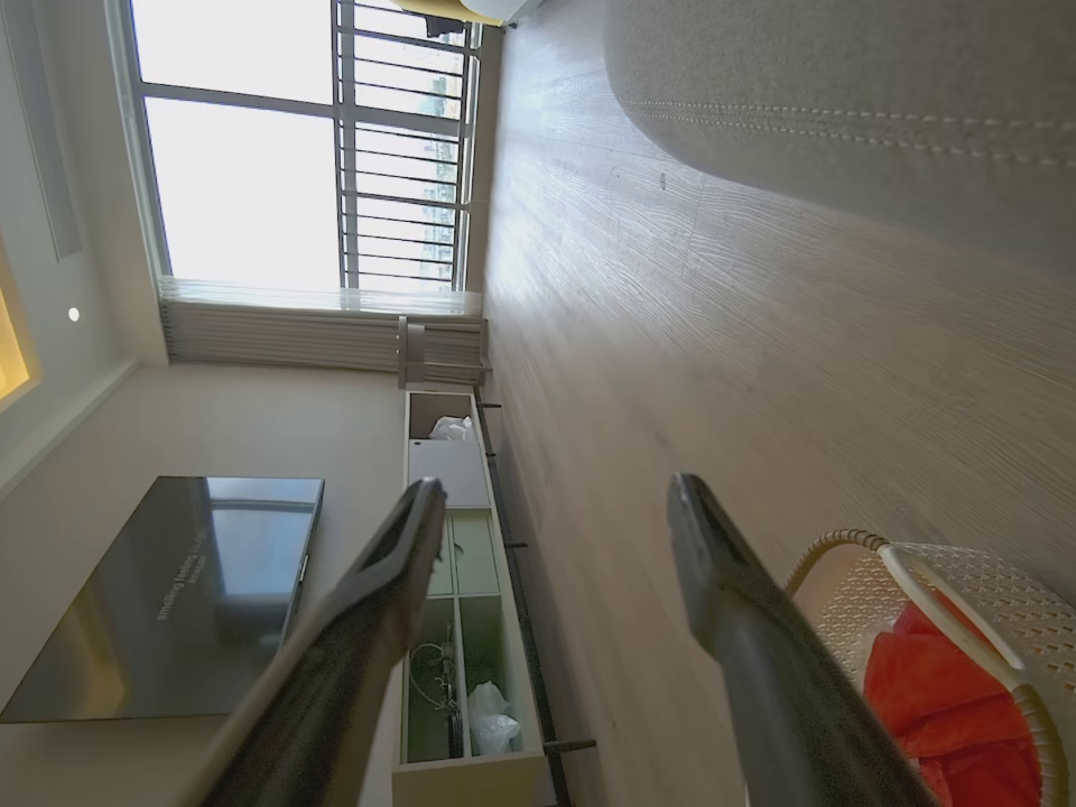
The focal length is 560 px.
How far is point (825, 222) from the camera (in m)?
0.638
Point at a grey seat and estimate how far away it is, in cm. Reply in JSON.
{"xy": [1041, 130], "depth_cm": 12.2}
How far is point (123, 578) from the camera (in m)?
1.834
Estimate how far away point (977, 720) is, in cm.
36.6
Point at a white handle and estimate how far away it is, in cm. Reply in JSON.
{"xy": [996, 659], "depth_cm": 28.8}
